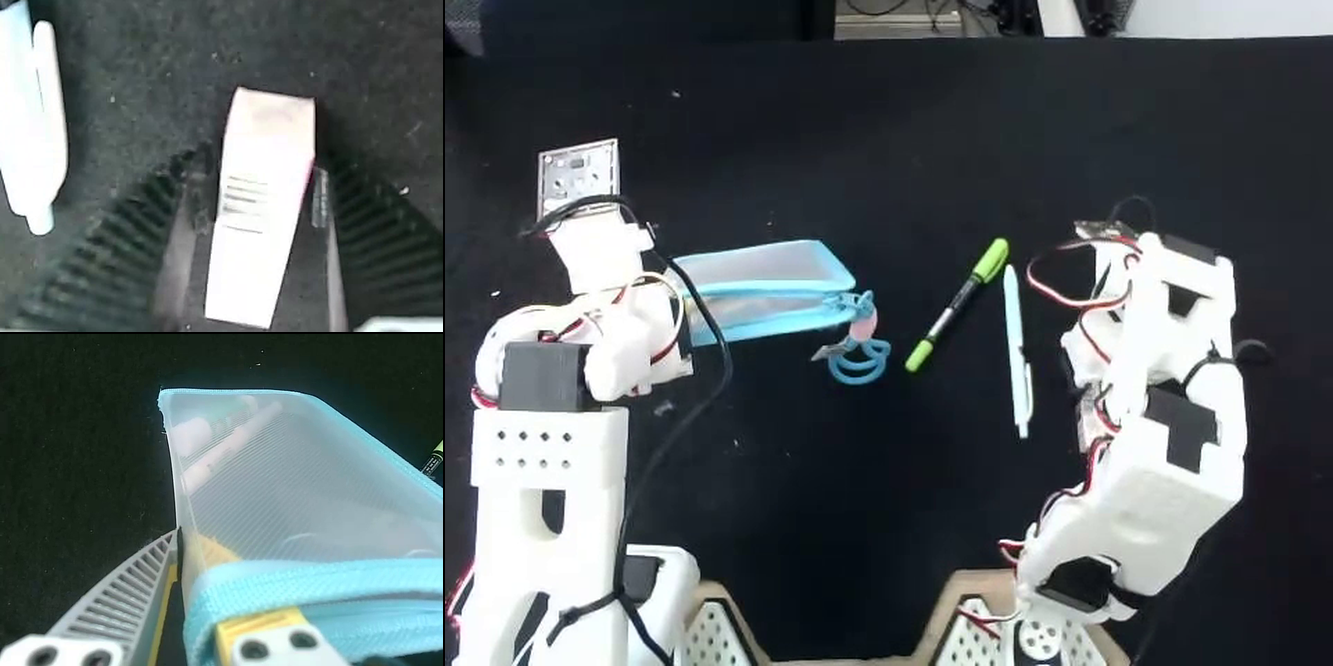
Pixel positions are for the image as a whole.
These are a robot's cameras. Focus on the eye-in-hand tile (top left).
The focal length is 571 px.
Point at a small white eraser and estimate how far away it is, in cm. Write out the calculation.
Location: (256, 220)
Opposite edges: (218, 202), (298, 215)
Size in the image = sqrt((298 - 218)^2 + (215 - 202)^2) = 81 px
Real size: about 1.7 cm
Distance = focal length * real size / size in the image = 571 * 1.7 / 81 = 12.0 cm
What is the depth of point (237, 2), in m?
0.097
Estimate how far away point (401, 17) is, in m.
0.094
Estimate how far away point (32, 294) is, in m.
0.088
